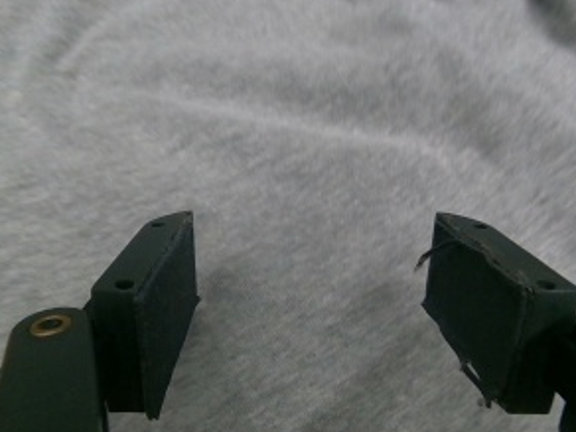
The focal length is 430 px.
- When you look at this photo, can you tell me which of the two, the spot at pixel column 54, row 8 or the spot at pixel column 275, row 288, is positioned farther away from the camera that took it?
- The spot at pixel column 54, row 8
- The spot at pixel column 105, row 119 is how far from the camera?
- 14.3 centimetres
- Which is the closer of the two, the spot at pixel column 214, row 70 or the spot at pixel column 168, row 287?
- The spot at pixel column 168, row 287
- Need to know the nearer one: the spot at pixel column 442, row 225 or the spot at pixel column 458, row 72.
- The spot at pixel column 442, row 225
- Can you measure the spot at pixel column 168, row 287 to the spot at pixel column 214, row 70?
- 10.3 centimetres
